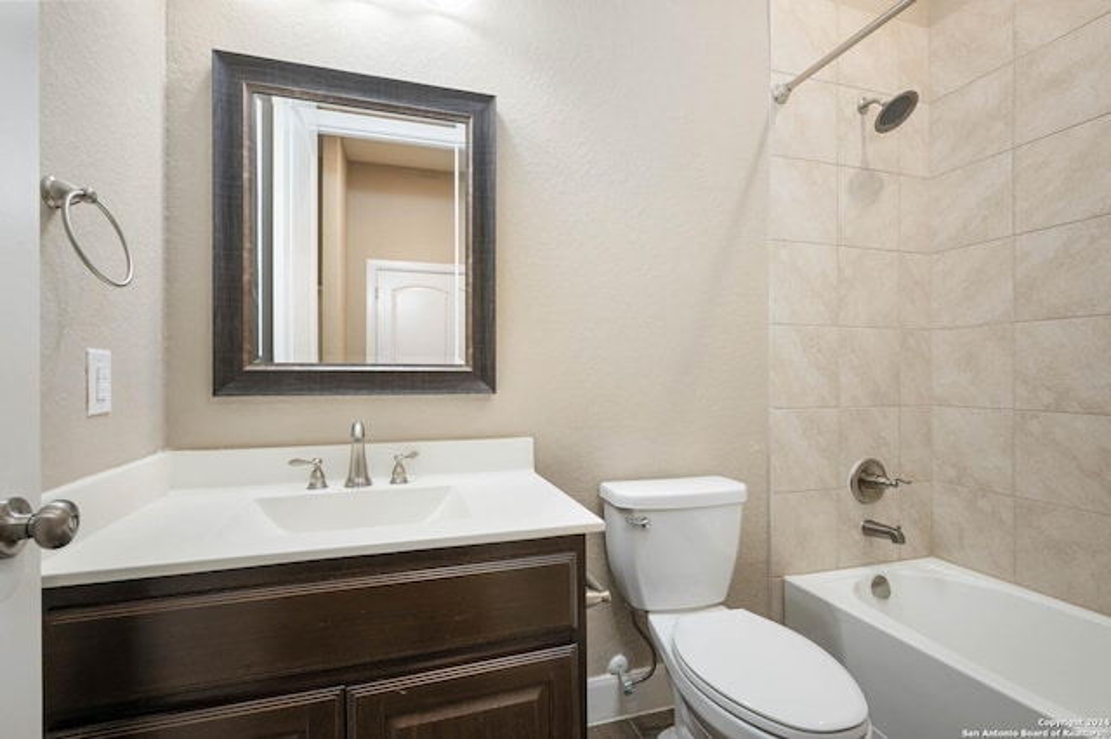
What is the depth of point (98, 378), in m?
0.968
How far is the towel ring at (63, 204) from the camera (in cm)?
82.4
